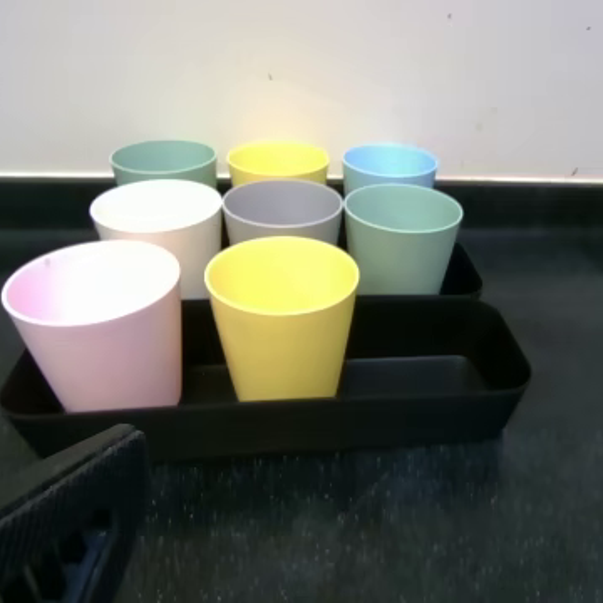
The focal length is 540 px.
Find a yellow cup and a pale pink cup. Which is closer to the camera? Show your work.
Yellow cup: pixel (280, 278), depth ≈ 30.2 cm
Pale pink cup: pixel (91, 298), depth ≈ 27.4 cm
Comparison: 27.4 < 30.2
Closer to the camera: pale pink cup
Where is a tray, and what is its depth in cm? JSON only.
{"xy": [436, 374], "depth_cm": 33.7}
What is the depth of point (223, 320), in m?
0.249
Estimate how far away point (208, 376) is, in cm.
32.6
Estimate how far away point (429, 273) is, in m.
0.342
